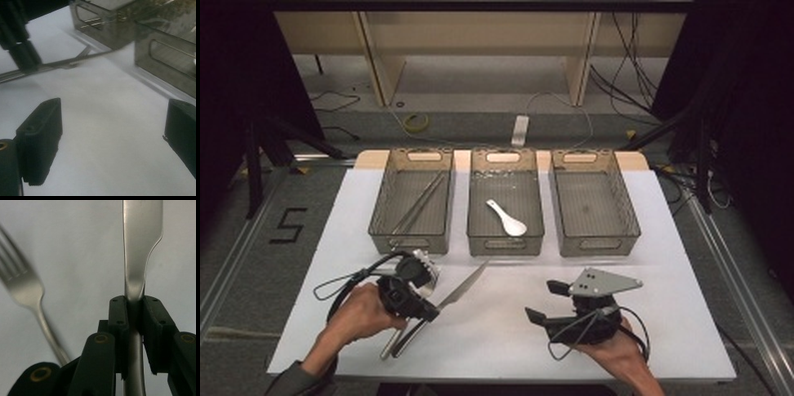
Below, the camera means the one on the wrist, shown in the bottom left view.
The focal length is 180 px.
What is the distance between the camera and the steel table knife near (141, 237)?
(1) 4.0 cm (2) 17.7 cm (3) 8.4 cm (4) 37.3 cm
(3) 8.4 cm
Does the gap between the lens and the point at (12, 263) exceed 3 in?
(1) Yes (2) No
(1) Yes
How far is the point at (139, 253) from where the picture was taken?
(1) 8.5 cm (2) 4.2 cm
(1) 8.5 cm
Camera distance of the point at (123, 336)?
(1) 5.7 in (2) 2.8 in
(2) 2.8 in
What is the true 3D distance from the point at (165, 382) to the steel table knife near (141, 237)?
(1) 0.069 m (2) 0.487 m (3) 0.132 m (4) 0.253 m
(3) 0.132 m
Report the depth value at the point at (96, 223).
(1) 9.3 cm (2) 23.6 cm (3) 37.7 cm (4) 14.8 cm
(4) 14.8 cm
